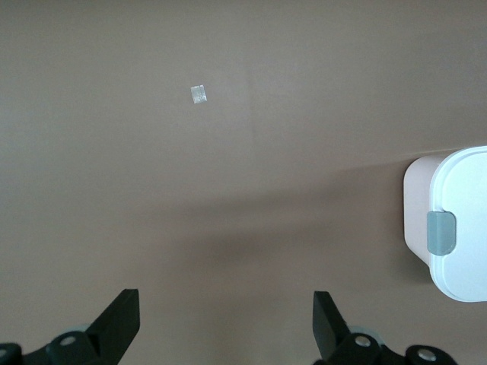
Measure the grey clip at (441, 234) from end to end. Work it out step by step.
Real span ≈ 6.4 cm
Edges: (441, 212), (441, 255)
Span in the image = 255 - 212 = 43 px
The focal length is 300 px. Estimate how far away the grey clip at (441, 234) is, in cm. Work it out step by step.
Depth = focal length × real span / span in the image = 300 × 6.4 / 43 = 44.7 cm
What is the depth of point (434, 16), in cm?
51.0
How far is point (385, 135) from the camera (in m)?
0.546
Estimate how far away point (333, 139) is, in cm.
54.7
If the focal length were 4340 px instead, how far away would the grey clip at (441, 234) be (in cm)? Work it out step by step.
Depth = focal length × real span / span in the image = 4340 × 6.4 / 43 = 646.0 cm
